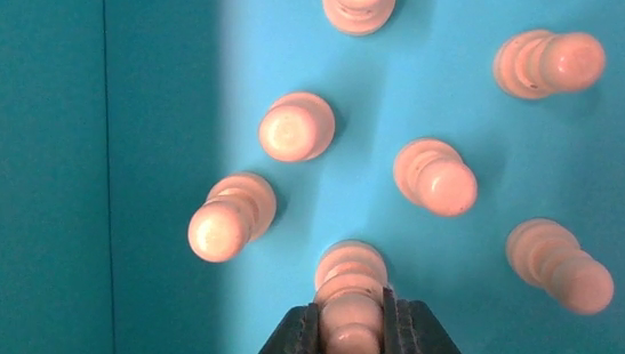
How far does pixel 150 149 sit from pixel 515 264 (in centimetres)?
9.0

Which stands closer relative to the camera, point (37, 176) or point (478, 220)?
point (37, 176)

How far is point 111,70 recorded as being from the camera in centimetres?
11.6

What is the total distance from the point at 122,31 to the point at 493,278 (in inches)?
4.14

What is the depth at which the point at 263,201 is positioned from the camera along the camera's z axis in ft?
0.365

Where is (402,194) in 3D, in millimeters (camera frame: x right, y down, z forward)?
(22, 4, 116)

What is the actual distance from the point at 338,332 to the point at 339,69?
60 millimetres

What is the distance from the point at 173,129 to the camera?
117mm

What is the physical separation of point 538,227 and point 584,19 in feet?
0.160

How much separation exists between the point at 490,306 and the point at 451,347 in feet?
0.181

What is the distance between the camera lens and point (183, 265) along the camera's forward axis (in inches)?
4.83

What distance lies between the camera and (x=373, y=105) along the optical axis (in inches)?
4.45

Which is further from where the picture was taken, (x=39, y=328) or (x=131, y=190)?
(x=131, y=190)

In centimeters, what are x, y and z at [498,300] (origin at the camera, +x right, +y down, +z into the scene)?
(4.6, 3.0, 11.8)

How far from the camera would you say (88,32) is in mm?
108

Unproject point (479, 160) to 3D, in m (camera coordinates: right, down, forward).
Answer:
(0.040, -0.004, 0.113)

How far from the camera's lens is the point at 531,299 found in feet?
0.386

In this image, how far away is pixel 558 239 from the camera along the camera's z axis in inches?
4.14

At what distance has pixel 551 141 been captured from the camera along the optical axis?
11.1 centimetres

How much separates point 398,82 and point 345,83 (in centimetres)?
1.2

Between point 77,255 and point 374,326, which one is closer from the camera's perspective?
point 374,326
